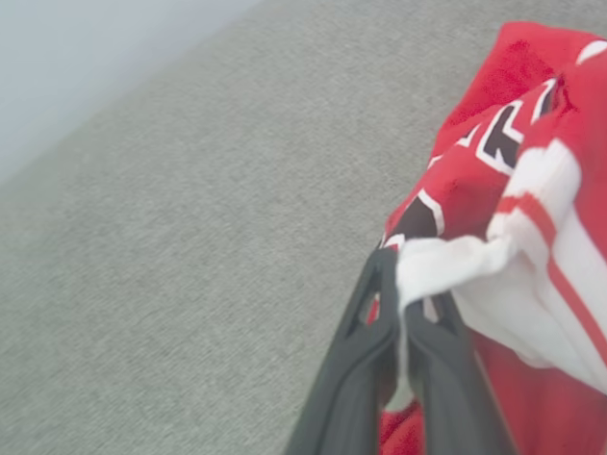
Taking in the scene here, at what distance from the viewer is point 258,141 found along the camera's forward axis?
313 mm

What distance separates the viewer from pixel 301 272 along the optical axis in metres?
0.255

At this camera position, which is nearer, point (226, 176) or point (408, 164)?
point (408, 164)

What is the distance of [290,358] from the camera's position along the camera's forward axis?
236mm

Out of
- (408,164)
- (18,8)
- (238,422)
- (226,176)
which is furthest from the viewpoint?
(18,8)

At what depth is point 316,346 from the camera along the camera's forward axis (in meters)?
0.233

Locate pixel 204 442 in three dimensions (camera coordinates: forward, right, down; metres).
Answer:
(0.234, -0.045, 0.100)

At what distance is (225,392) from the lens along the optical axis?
9.48 inches

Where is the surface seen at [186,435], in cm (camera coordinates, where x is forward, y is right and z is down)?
(23.9, -5.4, 9.7)

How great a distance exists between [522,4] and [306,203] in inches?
7.79

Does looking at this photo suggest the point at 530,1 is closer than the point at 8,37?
Yes

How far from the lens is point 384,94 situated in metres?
0.293

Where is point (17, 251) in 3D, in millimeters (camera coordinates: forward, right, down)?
(352, -180, 15)

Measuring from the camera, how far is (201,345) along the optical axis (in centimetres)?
25.8

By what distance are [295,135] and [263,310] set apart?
0.112 metres

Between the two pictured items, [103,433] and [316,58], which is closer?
[103,433]

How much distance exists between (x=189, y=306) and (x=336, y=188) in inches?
3.94

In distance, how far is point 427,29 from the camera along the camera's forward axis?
0.308 meters

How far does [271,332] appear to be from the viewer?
246mm

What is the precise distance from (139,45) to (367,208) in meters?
0.402

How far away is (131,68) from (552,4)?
44.3 centimetres

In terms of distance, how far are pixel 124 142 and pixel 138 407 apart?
19.4 centimetres

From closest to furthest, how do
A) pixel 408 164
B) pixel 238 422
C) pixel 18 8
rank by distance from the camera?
pixel 238 422
pixel 408 164
pixel 18 8
